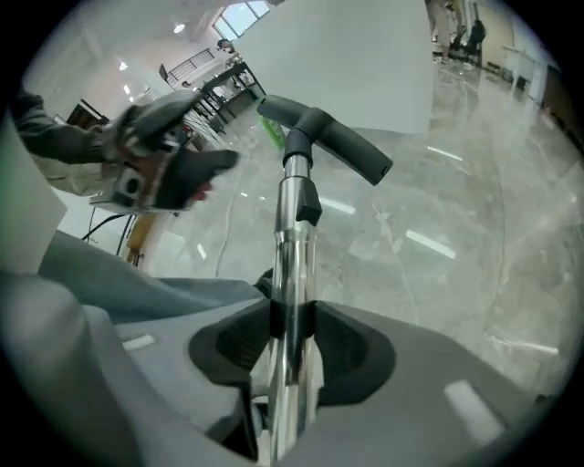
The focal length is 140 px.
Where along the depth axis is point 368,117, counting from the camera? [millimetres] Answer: ~413 millimetres
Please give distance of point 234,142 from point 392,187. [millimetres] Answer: ~1308 millimetres
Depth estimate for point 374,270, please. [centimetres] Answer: ~28.9 centimetres
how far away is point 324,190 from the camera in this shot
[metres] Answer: ~0.430 metres
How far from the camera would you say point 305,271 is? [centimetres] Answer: ~10.3 centimetres
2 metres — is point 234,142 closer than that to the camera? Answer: Yes
